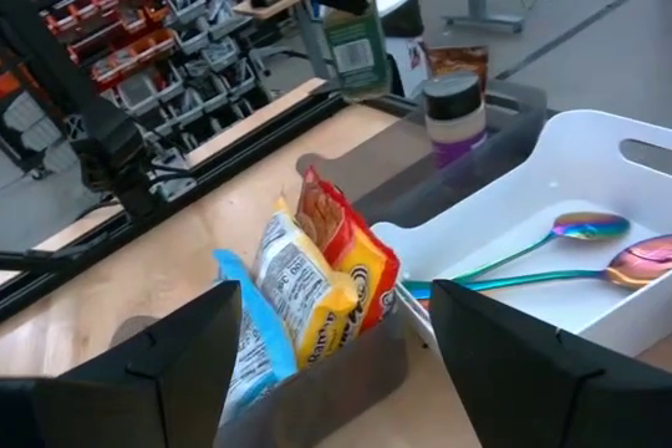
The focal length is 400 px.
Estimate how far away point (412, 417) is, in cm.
26.0
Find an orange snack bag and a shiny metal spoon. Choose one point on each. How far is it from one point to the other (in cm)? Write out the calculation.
Orange snack bag: pixel (359, 255), depth ≈ 23.5 cm
Shiny metal spoon: pixel (590, 225), depth ≈ 29.1 cm
Gap in the image plane ≈ 17.9 cm
Depth gap = 29.1 - 23.5 = 5.6 cm
Total distance = √(gap in the image plane² + depth gap²) = √(17.9² + 5.6²) = 18.8 cm
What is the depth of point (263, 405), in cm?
22.9
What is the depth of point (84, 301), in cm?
52.0
